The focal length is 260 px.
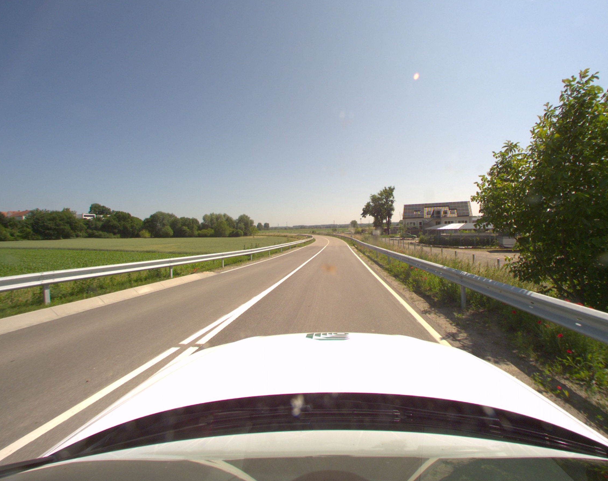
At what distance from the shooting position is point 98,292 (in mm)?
7823

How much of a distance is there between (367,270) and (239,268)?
6500 mm

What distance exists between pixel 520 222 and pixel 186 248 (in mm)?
59748

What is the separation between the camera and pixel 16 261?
44.2m

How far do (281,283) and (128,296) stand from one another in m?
4.21

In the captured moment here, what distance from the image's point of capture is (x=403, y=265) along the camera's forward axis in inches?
422

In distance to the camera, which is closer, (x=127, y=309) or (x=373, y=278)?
(x=127, y=309)

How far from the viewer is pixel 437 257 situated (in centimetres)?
1217

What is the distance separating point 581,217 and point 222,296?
786 cm

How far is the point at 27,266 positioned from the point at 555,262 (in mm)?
49866

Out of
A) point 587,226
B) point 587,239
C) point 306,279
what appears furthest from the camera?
point 306,279

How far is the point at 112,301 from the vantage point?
7.31 meters

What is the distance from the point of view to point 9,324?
17.8 feet

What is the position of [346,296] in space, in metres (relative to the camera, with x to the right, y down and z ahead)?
(1.07, 1.36, 6.49)

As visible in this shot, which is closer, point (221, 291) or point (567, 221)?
point (567, 221)

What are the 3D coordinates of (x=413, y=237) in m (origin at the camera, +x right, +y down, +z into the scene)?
(29.79, -0.83, 68.75)

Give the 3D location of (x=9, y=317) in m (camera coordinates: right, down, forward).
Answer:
(-5.69, 1.46, 5.61)

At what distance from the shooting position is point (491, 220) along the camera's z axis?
598 centimetres

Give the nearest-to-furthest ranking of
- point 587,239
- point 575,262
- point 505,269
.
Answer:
point 587,239, point 575,262, point 505,269

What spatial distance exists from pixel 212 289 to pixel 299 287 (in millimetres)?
2596

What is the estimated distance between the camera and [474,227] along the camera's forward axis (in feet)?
19.8

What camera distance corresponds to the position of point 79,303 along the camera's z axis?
6.71 metres

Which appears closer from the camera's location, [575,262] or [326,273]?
[575,262]
